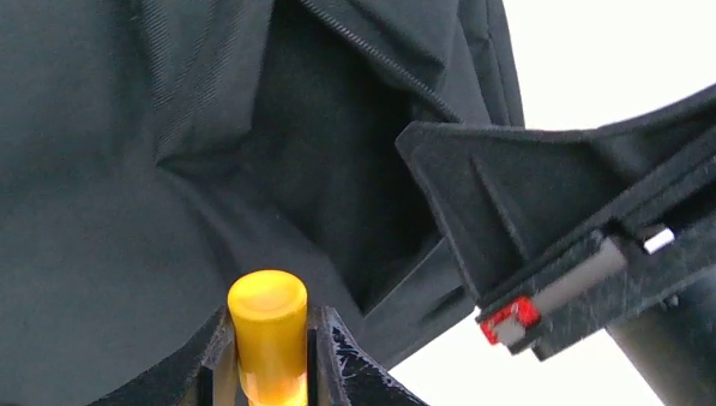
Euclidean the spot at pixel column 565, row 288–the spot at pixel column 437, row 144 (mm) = 75
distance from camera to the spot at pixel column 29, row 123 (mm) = 193
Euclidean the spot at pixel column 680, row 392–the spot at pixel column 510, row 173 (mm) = 79
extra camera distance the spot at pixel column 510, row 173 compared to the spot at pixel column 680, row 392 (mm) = 42
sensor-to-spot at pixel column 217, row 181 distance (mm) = 222
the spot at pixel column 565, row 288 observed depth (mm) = 148
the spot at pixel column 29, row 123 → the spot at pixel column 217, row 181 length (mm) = 78
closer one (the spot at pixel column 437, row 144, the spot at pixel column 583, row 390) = spot at pixel column 437, row 144
